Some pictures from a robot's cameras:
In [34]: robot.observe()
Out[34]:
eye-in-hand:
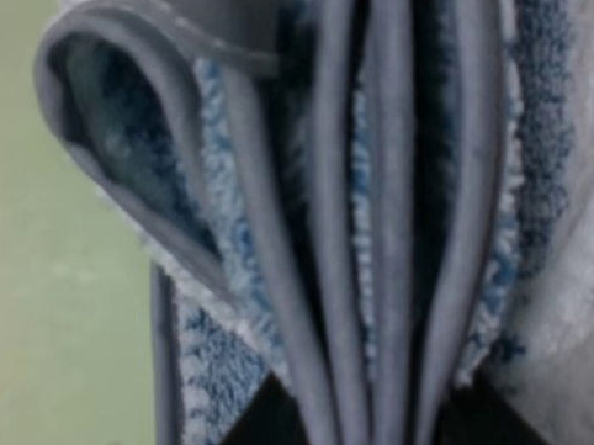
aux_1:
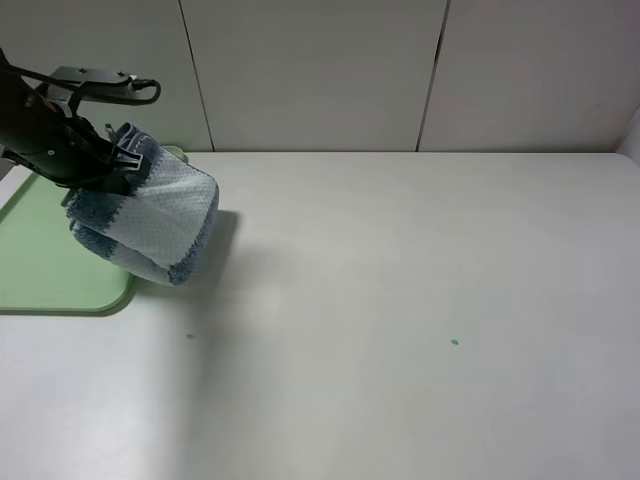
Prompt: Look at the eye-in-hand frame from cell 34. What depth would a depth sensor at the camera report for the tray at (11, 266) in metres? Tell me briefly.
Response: Roughly 0.236 metres from the viewpoint.

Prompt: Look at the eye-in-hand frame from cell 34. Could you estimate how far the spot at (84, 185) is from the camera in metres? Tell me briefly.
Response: 0.235 metres from the camera.

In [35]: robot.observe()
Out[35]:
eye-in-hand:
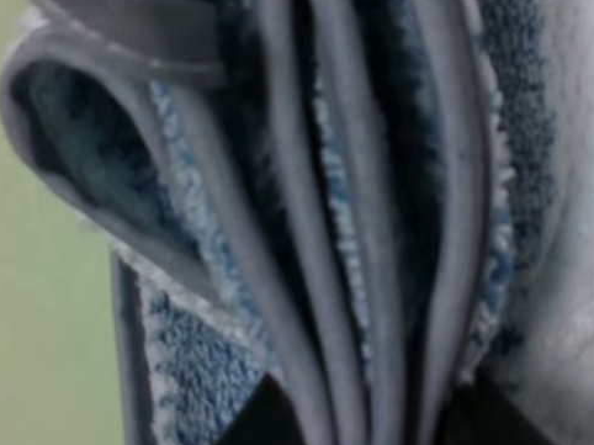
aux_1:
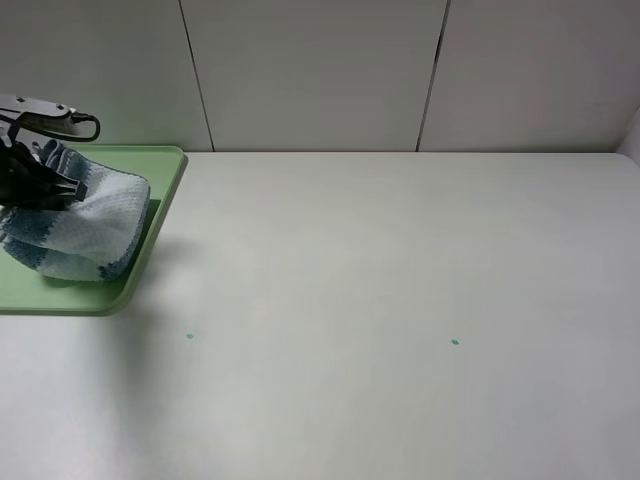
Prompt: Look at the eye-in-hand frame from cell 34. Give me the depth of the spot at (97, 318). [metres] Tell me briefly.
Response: The depth is 0.235 metres.

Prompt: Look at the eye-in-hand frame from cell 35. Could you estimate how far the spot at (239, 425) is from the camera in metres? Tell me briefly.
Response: The depth is 0.093 metres.

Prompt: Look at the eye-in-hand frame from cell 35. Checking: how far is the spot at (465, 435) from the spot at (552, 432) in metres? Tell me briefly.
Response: Best guess: 0.033 metres.

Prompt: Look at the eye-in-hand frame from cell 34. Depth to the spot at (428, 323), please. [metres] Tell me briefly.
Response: 0.089 metres from the camera.

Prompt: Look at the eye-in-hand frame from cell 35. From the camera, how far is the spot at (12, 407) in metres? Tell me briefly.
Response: 0.218 metres.

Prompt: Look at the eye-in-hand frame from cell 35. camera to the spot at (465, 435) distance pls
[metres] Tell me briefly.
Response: 0.089 metres.

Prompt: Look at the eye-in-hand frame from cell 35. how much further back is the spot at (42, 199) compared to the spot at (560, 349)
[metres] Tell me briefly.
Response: Approximately 0.109 metres.

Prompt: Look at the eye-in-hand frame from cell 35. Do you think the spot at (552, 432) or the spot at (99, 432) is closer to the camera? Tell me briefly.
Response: Looks like the spot at (552, 432).

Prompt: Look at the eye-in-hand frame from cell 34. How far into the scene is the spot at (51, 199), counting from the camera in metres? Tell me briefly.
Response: The depth is 0.235 metres.

